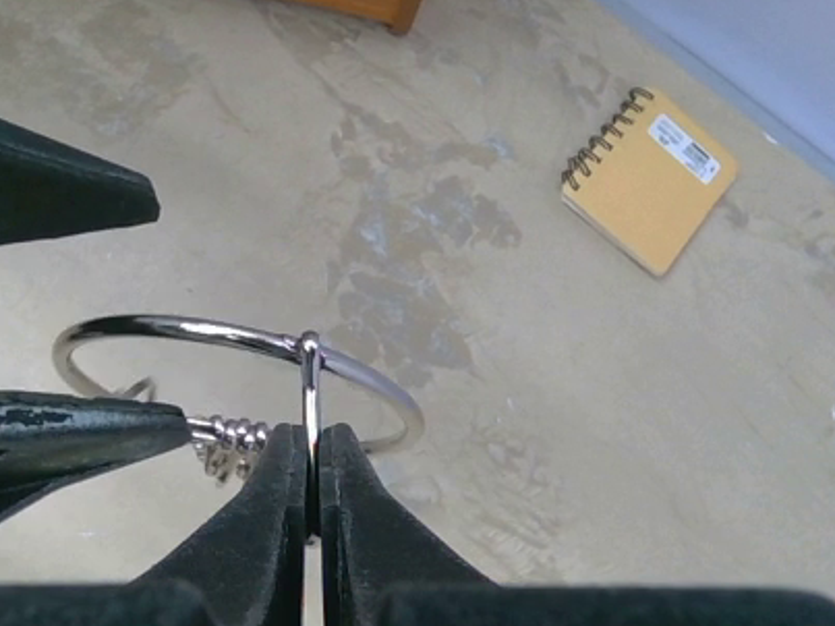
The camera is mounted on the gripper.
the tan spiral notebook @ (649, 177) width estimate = 8 cm
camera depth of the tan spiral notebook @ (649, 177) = 50 cm
